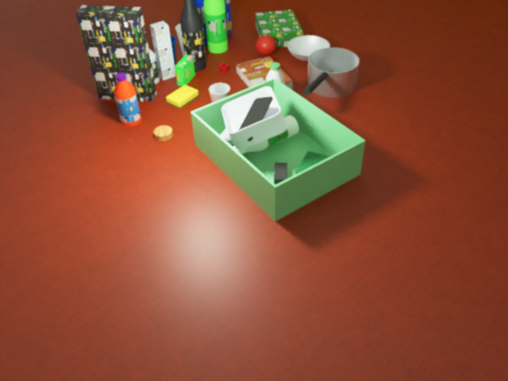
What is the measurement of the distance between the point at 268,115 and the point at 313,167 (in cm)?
27.4

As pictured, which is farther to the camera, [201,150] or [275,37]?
[275,37]

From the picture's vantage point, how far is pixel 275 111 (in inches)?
58.66

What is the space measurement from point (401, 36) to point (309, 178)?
102.6 centimetres

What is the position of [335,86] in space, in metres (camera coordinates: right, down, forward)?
(0.268, -0.344, 1.700)

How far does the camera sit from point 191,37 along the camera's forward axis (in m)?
1.789

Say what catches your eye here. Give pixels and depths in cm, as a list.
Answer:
- bottle [127,101]: 158.2 cm
- pot [332,80]: 168.6 cm

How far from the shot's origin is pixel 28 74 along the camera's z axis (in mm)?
1902

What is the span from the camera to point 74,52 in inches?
79.20

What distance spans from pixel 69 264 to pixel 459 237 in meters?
0.953

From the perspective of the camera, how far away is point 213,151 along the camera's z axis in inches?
57.85

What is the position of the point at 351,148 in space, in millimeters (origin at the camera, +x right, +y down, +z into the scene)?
(254, -111, 1344)

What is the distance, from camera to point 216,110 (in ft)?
5.024

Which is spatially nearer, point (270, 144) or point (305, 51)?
point (270, 144)

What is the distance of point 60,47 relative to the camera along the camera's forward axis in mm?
2048

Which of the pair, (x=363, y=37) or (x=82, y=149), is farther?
(x=363, y=37)

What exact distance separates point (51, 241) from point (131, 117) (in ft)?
1.644

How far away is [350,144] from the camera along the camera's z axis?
1.415 metres
